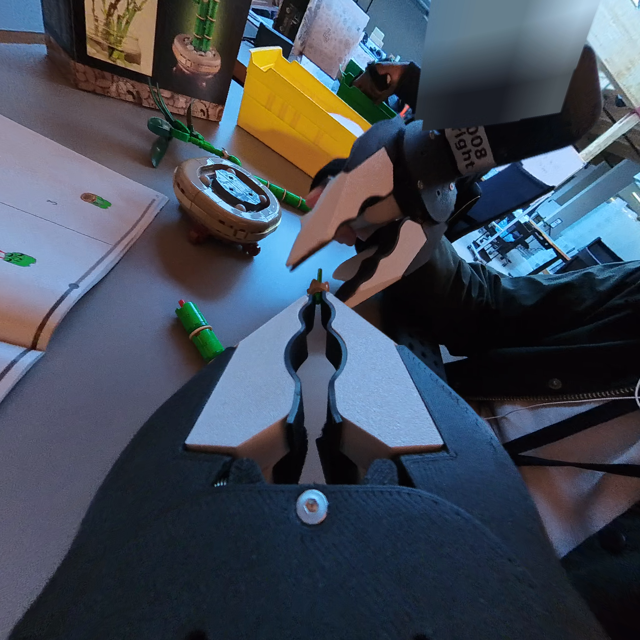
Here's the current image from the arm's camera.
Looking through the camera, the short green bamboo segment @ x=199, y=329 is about 19.8 cm away.
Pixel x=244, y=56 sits 66.9 cm from the camera.
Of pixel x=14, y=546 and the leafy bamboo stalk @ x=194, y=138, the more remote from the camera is the leafy bamboo stalk @ x=194, y=138.
